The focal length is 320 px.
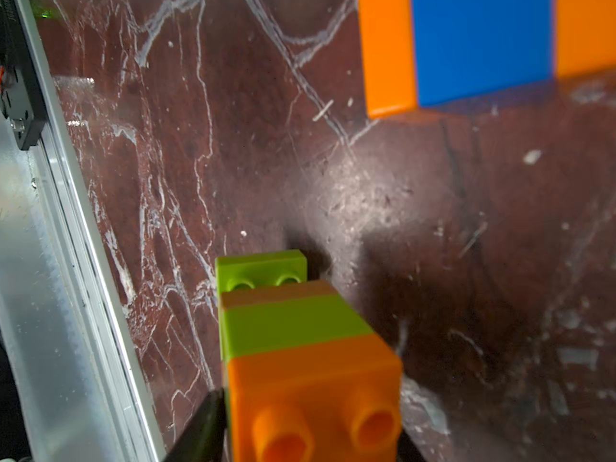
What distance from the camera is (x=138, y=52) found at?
163mm

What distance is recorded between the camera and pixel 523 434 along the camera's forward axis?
89mm

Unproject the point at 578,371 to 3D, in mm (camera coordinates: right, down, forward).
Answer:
(63, 31, 80)

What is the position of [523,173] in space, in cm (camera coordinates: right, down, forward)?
(5.0, -1.3, 7.8)

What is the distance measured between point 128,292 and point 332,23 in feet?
0.694

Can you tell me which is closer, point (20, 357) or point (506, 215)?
point (506, 215)

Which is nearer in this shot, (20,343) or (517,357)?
(517,357)

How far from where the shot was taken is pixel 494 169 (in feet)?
0.266

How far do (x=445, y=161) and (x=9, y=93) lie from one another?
37.5 centimetres

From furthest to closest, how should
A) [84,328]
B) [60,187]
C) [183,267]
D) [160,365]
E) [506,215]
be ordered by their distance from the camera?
[84,328] > [60,187] > [160,365] > [183,267] > [506,215]

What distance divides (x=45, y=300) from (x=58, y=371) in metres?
0.087

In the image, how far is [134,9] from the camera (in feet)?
0.521

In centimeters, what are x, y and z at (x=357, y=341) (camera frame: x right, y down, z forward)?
(1.0, 2.2, 7.0)

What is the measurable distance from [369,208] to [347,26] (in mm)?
51

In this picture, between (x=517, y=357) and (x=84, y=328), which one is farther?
(x=84, y=328)

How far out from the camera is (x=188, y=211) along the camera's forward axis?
0.163 meters

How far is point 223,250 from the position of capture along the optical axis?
15.2 cm

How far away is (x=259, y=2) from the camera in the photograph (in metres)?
0.112

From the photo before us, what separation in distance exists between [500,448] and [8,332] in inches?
29.96

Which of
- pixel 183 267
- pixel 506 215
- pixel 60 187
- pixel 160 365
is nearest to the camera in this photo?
pixel 506 215

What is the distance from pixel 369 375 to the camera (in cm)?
6.3

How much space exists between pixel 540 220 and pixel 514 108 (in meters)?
0.025

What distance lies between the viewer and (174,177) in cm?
16.5
